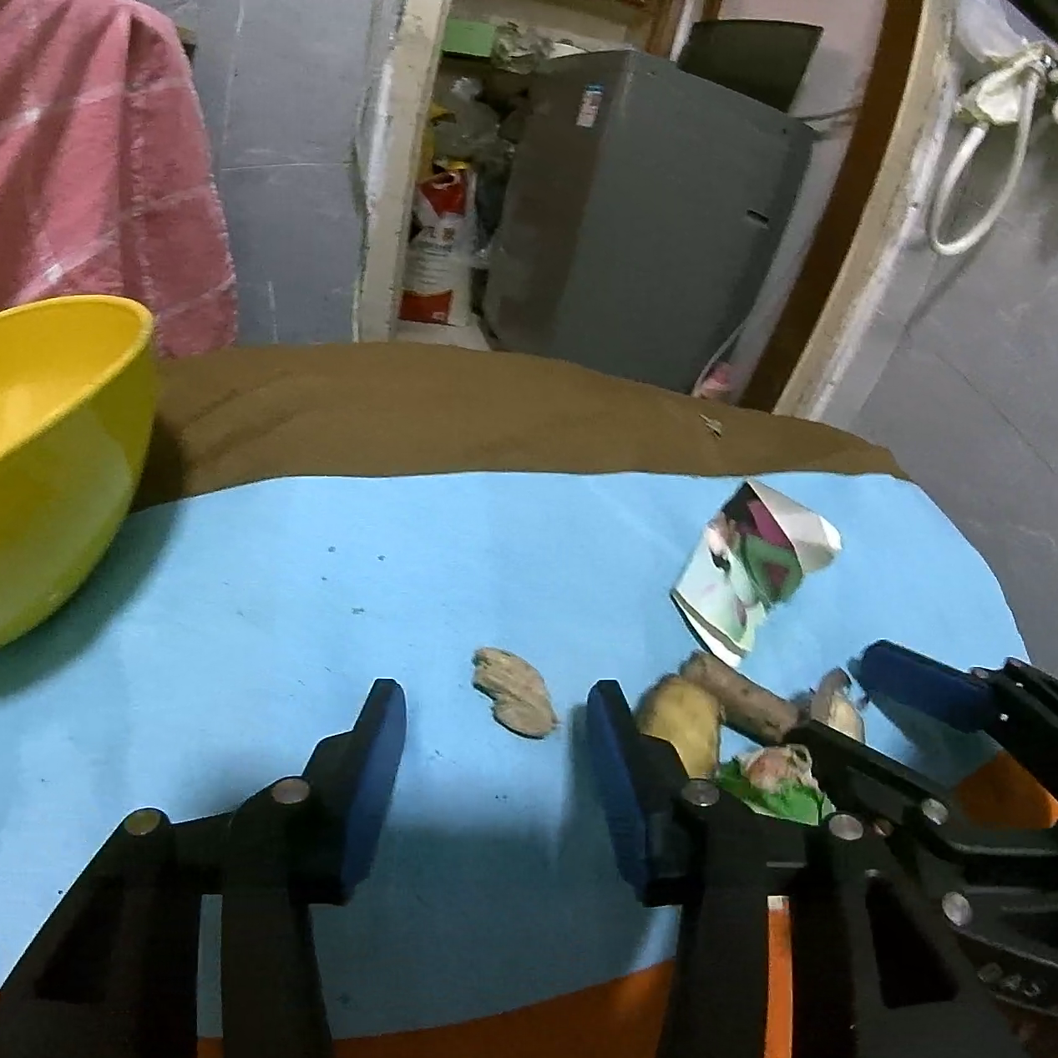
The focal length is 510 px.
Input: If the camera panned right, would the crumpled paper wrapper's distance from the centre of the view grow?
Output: No.
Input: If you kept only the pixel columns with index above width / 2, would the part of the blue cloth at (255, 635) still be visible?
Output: No.
